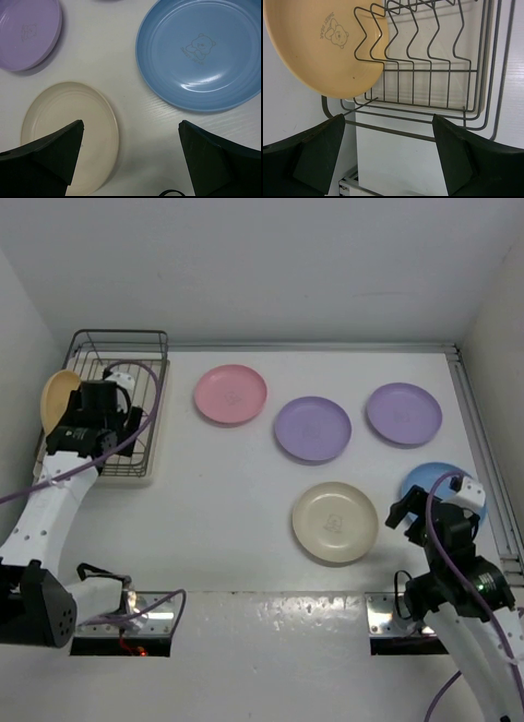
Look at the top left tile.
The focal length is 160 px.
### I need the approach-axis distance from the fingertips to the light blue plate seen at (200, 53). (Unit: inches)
5.2 in

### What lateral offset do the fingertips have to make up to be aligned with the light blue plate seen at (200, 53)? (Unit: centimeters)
10.7 cm to the right

